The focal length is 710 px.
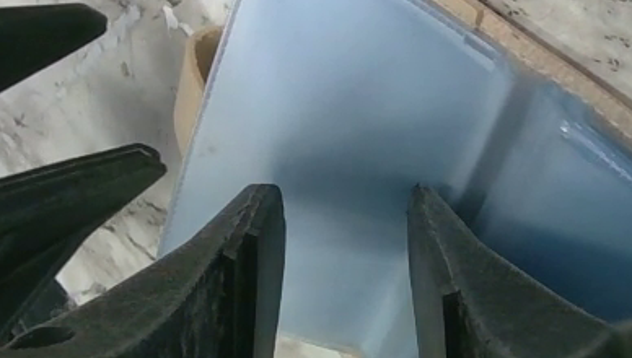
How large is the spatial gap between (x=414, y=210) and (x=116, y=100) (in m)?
0.151

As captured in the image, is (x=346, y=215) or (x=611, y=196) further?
(x=346, y=215)

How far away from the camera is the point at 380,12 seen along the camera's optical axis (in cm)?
13.7

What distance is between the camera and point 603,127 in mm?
116

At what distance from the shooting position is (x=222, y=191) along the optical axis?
17.0 cm

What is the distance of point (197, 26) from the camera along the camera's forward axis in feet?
0.651

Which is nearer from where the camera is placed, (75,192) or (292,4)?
(292,4)

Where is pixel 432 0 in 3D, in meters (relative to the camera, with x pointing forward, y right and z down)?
(0.134, 0.023, -0.035)

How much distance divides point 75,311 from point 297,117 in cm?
7.7

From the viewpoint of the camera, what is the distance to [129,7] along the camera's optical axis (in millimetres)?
223

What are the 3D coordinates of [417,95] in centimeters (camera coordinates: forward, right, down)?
(13.9, 2.0, -1.7)

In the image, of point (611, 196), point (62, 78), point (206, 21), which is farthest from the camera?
point (62, 78)

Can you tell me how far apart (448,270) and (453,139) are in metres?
0.048

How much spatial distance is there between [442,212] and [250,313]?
0.121 ft

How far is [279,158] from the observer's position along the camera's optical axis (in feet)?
0.531

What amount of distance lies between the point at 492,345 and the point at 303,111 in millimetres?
94

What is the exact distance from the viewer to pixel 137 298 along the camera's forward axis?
9.1 centimetres

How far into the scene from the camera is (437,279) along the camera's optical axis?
0.096 m

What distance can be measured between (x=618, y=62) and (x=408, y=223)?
0.051 m

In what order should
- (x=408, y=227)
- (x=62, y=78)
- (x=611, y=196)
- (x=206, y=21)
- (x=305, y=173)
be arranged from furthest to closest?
1. (x=62, y=78)
2. (x=206, y=21)
3. (x=305, y=173)
4. (x=408, y=227)
5. (x=611, y=196)

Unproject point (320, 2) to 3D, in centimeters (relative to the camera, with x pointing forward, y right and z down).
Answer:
(14.1, 0.1, -3.6)

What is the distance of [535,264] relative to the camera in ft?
0.432

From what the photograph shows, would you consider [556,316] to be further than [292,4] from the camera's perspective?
No
